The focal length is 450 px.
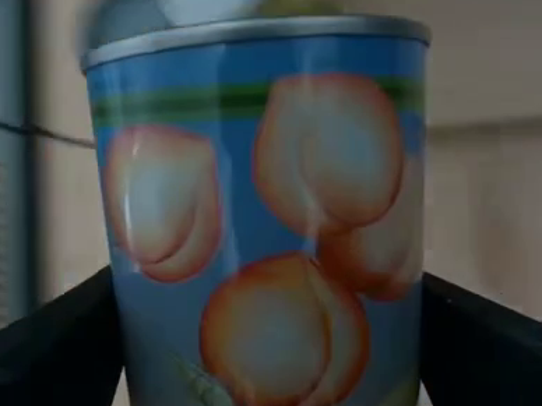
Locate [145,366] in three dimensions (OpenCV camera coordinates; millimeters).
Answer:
(-23, 29, 79)

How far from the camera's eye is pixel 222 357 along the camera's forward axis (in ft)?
0.236

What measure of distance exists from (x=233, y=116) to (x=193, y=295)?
2.9 centimetres

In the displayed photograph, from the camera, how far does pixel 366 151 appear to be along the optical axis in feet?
0.234

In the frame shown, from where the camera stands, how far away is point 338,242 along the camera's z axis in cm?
7.2

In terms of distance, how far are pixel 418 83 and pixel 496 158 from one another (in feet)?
0.776

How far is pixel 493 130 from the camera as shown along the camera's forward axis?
288mm

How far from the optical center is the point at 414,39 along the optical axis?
7.4cm

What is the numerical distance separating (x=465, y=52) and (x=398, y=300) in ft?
0.730

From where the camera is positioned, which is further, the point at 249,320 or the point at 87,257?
the point at 87,257

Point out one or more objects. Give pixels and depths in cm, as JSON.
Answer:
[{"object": "peach-label can", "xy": [267, 239], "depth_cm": 7.0}]

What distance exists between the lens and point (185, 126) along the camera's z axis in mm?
68

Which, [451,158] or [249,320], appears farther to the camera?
[451,158]

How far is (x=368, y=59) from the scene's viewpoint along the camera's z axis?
2.72 inches

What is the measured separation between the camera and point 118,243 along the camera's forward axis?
79mm

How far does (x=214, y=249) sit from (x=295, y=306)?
0.016 m

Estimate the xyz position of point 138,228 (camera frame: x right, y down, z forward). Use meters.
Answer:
(-0.022, 0.004, 0.073)

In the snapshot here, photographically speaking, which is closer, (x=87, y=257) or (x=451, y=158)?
(x=451, y=158)
